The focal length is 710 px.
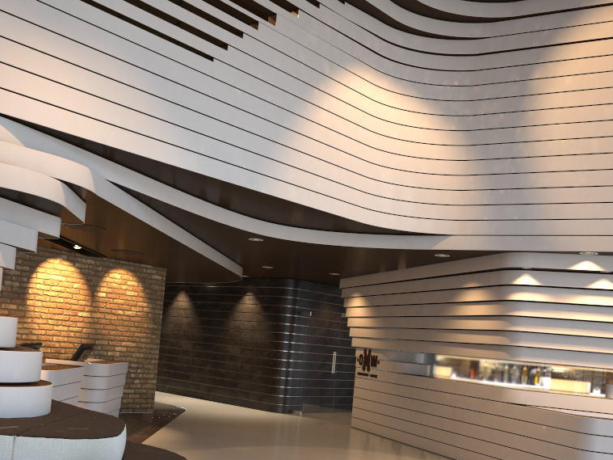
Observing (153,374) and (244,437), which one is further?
(153,374)

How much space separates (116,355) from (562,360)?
6919 millimetres

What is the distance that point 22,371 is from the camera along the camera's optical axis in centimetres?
376

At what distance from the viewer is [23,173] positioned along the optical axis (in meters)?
5.17

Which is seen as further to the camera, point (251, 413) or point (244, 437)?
point (251, 413)

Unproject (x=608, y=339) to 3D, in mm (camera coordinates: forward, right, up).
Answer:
(8470, 3568, -1291)

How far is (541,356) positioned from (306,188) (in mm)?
3628

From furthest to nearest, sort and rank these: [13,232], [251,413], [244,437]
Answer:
[251,413]
[244,437]
[13,232]

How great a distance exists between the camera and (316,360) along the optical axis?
13805mm

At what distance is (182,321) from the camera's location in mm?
16088

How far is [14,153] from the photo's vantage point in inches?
207

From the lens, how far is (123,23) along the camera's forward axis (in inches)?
238

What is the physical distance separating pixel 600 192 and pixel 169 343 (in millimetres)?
10852

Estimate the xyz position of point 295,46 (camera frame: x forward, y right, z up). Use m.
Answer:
(7.62, -0.12, 1.85)

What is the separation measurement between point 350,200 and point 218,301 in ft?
25.5

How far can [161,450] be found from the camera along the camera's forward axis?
13.1ft

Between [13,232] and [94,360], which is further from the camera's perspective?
[94,360]

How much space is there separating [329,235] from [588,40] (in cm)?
361

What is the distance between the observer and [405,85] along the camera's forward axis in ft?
29.2

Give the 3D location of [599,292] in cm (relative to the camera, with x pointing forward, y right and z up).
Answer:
(837, 339, -73)

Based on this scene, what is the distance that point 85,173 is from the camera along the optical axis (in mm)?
5777

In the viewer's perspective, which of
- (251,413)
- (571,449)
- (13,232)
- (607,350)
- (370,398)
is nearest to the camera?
(13,232)

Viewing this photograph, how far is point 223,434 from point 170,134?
17.4 ft
